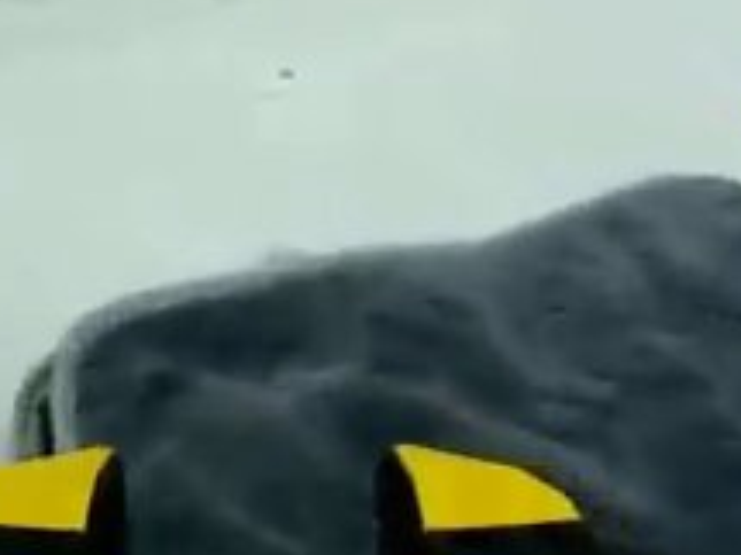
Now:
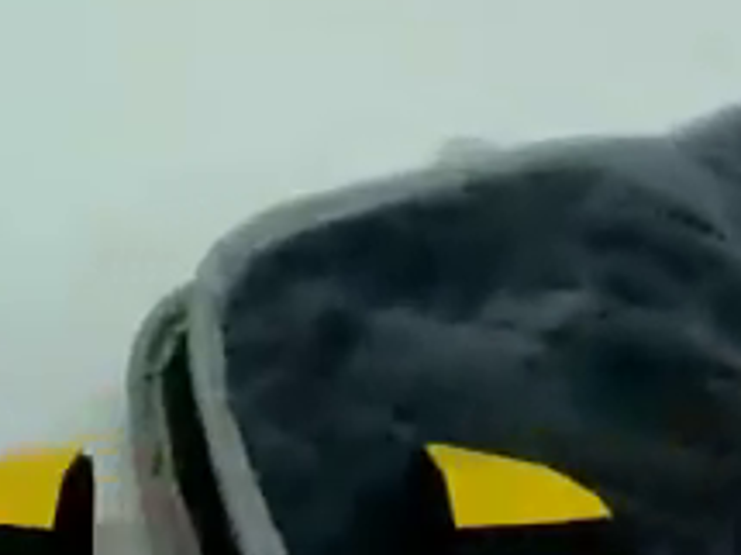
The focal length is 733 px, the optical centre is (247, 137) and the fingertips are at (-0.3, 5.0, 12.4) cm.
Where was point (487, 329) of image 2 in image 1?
[273, 393]
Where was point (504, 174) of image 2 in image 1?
[305, 274]
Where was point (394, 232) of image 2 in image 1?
[210, 319]
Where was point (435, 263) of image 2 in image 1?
[240, 344]
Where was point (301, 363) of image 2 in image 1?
[131, 411]
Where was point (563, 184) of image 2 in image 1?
[356, 283]
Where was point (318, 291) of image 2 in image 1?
[151, 362]
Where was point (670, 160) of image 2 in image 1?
[466, 261]
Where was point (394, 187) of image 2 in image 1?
[219, 283]
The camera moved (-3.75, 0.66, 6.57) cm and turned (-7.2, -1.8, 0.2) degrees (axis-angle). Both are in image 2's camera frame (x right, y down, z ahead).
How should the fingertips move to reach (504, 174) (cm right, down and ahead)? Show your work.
Same point in image 1: (305, 274)
Lens distortion: small
With the camera's turn undone = (305, 274) rotated by (7.2, 1.8, -0.2) degrees = (328, 180)
Parallax in x = 328 − 504 = -176 px
Pixels from centre = 328 − 247 = 81 px
Depth = (focal length × move right − pixels from centre × move ahead) / parallax = (733 × (-3.75) − 81 × 6.57) / (-176) = (-2748.75 − 532.17) / (-176) = -3280.92 / (-176) = 18.6 cm
Right of the camera ≈ 6.8 cm
Down from the camera ≈ 1.0 cm
Offset = (right, down, depth) − fingertips = (6.8, 1.0, 18.6) − (-0.3, 5.0, 12.4) = (7.1, -4.0, 6.2) cm
Is that point where the fingertips would close? no
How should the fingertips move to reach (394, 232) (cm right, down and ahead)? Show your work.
Same point in image 1: (210, 319)
Lens distortion: small
With the camera's turn undone = (210, 319) rotated by (7.2, 1.8, -0.2) degrees = (234, 224)
Parallax in x = 234 − 394 = -160 px
Pixels from centre = 234 − 247 = -13 px
Depth = (focal length × move right − pixels from centre × move ahead) / parallax = (733 × (-3.75) − (-13) × 6.57) / (-160) = (-2748.75 − (-85.41)) / (-160) = -2663.34 / (-160) = 16.6 cm
Right of the camera = (x − centre x) × depth / focal length = (394 − 247) × 16.6 / 733 = 3.3 cm
Down from the camera = (y − centre y) × depth / focal length = (232 − 137) × 16.6 / 733 = 2.2 cm
Offset = (right, down, depth) − fingertips = (3.3, 2.2, 16.6) − (-0.3, 5.0, 12.4) = (3.6, -2.8, 4.2) cm
Is that point where the fingertips would close? no
